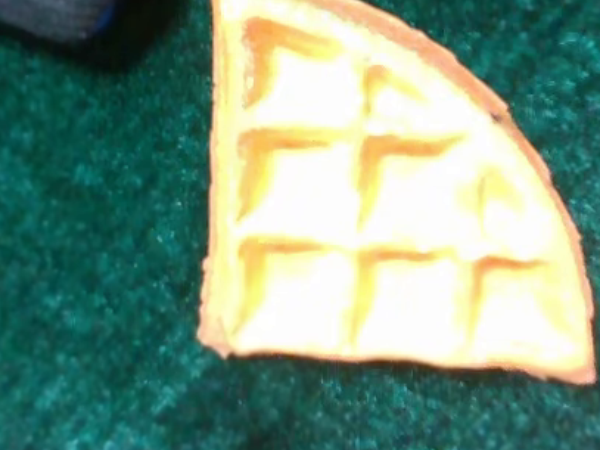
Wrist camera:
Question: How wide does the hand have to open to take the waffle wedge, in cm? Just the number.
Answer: 7.2

